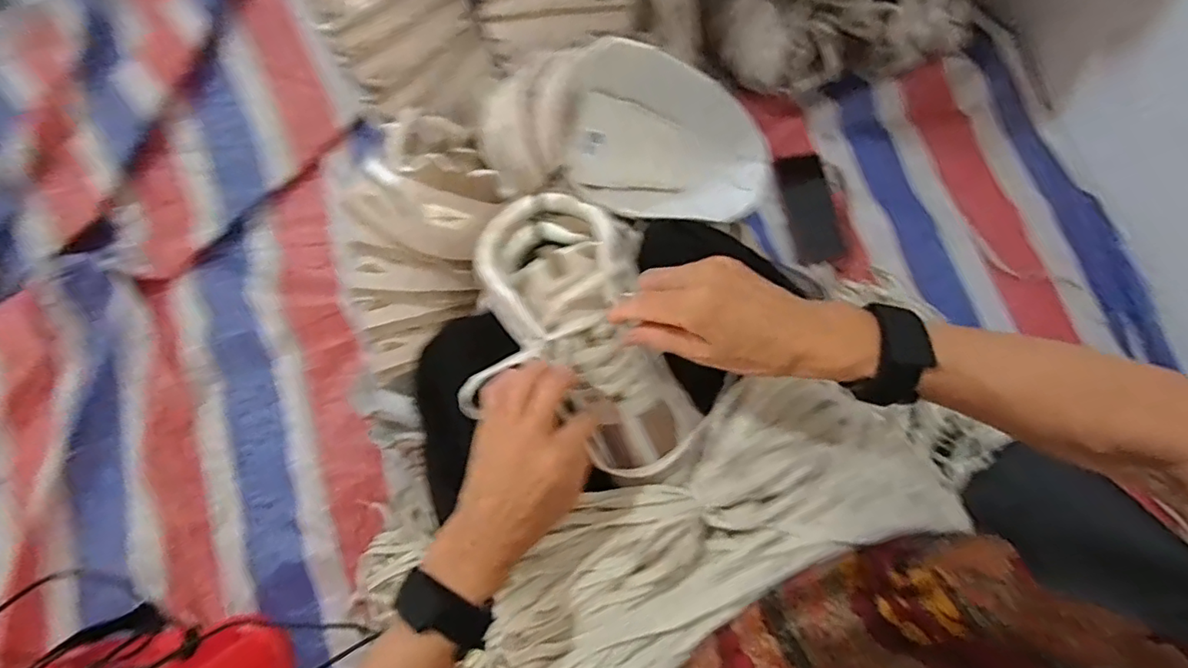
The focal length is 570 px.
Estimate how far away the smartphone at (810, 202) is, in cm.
84.6
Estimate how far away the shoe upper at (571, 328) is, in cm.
42.7
